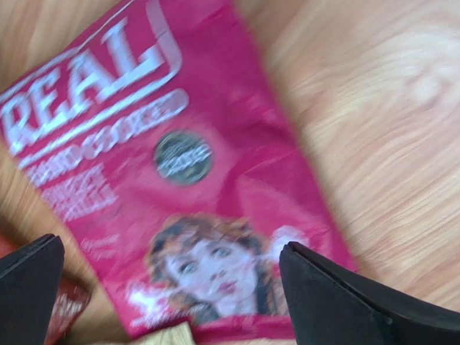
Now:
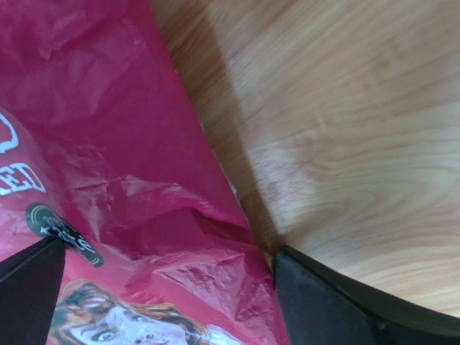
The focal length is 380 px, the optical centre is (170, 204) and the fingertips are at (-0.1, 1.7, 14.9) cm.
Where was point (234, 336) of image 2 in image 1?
[291, 230]
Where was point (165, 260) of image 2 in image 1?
[247, 164]
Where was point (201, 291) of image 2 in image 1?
[269, 188]
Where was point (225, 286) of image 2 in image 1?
[283, 178]
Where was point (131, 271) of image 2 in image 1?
[224, 178]
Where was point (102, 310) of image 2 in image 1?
[191, 243]
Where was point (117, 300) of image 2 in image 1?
[208, 222]
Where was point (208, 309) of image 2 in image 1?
[274, 206]
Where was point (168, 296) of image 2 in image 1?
[245, 205]
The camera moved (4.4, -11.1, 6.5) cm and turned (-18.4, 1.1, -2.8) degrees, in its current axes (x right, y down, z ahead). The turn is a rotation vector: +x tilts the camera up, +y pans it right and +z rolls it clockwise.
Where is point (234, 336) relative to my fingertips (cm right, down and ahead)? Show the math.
Same point in image 1: (291, 230)
Lens distortion: small
With the camera's turn undone = (291, 230) rotated by (18.4, -1.1, 2.8) degrees = (288, 112)
Parallax in y = 112 − 336 = -224 px
Pixels from centre = 112 − 204 = -92 px
Depth = (focal length × move down − pixels from centre × move ahead) / parallax = (380 × (-11.1) − (-92) × 6.5) / (-224) = (-4218 − (-598)) / (-224) = -3620 / (-224) = 16.2 cm
Right of the camera = (x − centre x) × depth / focal length = (234 − 170) × 16.2 / 380 = 2.7 cm
Down from the camera = (y − centre y) × depth / focal length = (336 − 204) × 16.2 / 380 = 5.6 cm
From the fingertips = (right, down, depth) − fingertips = (2.7, 5.6, 16.2) − (-0.1, 1.7, 14.9) = (2.8, 3.9, 1.3) cm
Is that point where the fingertips would close? no
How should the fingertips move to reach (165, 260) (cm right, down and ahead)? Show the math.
Same point in image 1: (247, 164)
Lens distortion: small
With the camera's turn undone = (247, 164) rotated by (18.4, -1.1, 2.8) degrees = (251, 36)
Parallax in y = 36 − 260 = -224 px
Pixels from centre = 36 − 204 = -168 px
Depth = (focal length × move down − pixels from centre × move ahead) / parallax = (380 × (-11.1) − (-168) × 6.5) / (-224) = (-4218 − (-1092)) / (-224) = -3126 / (-224) = 14.0 cm
Right of the camera = (x − centre x) × depth / focal length = (165 − 170) × 14.0 / 380 = -0.2 cm
Down from the camera = (y − centre y) × depth / focal length = (260 − 204) × 14.0 / 380 = 2.1 cm
From the fingertips = (right, down, depth) − fingertips = (-0.2, 2.1, 14.0) − (-0.1, 1.7, 14.9) = (-0.1, 0.4, -0.9) cm
Is that point where the fingertips would close? yes
